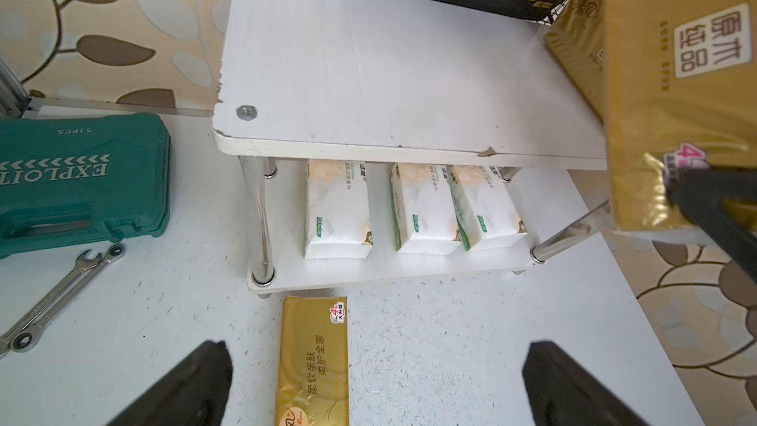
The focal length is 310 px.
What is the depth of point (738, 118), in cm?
12.7
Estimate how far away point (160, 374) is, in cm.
38.6
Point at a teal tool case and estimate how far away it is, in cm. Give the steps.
Pixel: (35, 185)
Edges: (48, 120), (52, 247)
Apparent size = √((52 - 48)² + (247 - 120)²) = 127 px
Real size ≈ 18.1 cm
Distance from the camera = focal length × real size / apparent size = 310 × 18.1 / 127 = 44.2 cm
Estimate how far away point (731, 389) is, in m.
0.561
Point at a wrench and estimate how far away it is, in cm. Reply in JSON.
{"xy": [26, 339], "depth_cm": 36.9}
